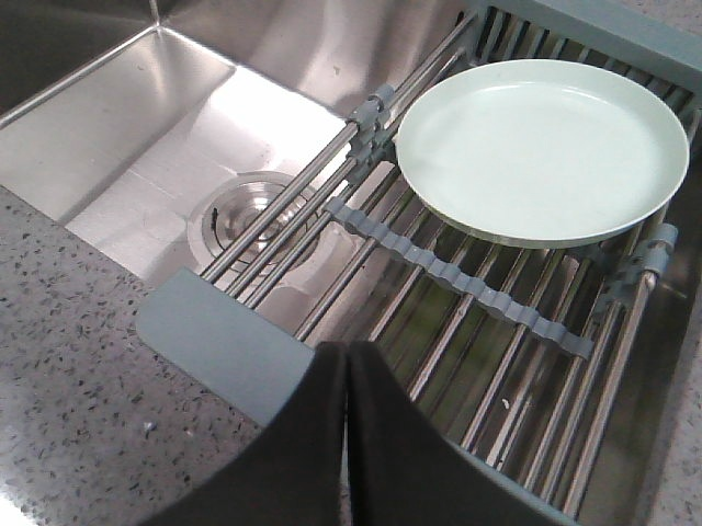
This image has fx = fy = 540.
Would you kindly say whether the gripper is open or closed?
It looks closed
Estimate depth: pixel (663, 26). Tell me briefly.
It's roughly 36.4cm from the lens.
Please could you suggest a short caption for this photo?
White plate on a rack over a sink
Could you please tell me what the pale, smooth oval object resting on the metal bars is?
A plate
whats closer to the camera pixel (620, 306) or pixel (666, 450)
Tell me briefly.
It looks like pixel (666, 450) is nearer.
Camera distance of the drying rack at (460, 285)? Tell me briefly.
Depth: 31.3cm.
